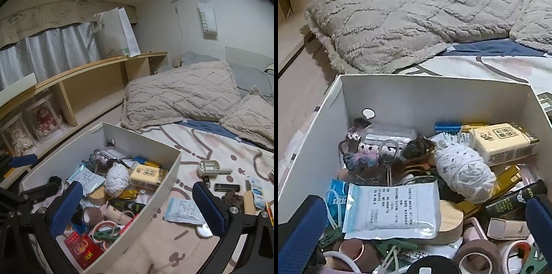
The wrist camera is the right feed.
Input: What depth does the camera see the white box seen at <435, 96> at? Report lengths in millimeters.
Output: 331
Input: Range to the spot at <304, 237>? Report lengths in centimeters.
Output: 8.8
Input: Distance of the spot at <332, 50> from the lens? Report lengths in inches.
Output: 20.2
